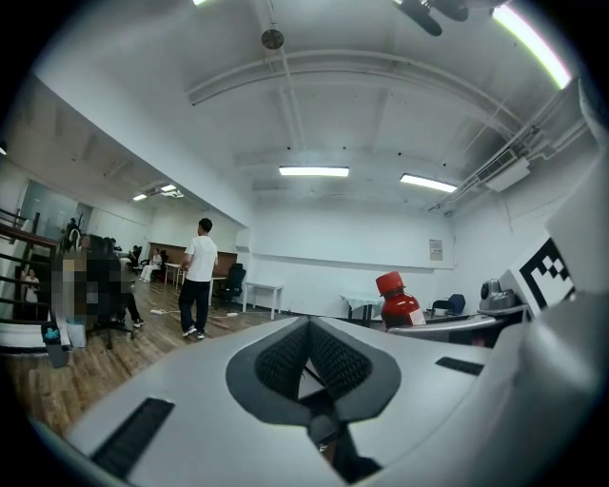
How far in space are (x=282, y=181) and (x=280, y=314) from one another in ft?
12.084

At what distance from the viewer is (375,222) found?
3798 mm

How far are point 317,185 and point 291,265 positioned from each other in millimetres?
2347

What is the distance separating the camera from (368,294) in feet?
11.661

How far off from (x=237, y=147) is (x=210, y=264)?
2.664 m

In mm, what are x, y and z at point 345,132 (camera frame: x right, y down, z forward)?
(727, -2113, 2265)

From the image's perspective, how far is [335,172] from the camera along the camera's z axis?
2489 mm

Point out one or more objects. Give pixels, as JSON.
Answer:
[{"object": "bottle", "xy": [397, 303]}]

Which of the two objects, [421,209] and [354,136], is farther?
[421,209]

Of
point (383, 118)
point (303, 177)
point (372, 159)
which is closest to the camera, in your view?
point (383, 118)

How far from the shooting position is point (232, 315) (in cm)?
295.6

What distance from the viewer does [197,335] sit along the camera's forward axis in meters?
1.724

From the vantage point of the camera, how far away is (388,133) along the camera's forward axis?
2088mm

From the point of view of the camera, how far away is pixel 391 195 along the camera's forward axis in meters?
3.530

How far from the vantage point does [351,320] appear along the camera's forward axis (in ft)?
11.130

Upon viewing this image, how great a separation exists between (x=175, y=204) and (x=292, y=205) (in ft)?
17.584

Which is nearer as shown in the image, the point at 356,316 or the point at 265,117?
the point at 265,117

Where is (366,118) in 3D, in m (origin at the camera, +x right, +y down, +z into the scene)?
(1.029, -2.188, 1.912)
